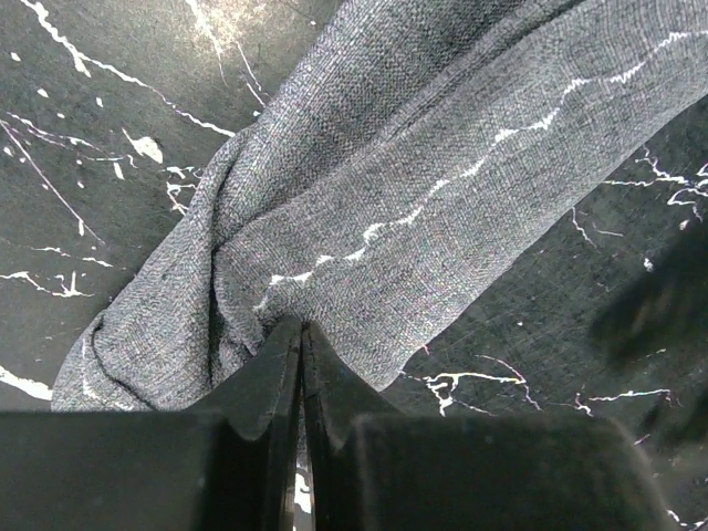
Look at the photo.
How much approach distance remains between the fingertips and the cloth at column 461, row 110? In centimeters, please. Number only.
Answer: 3.2
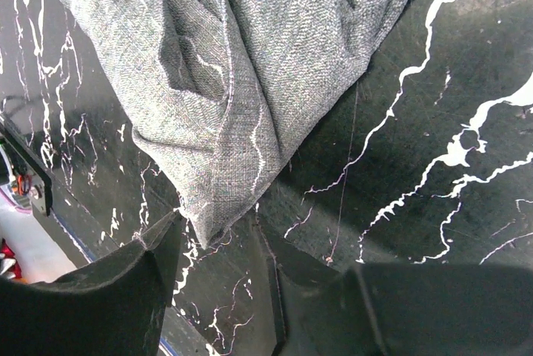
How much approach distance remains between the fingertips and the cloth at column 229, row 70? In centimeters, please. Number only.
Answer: 4.3
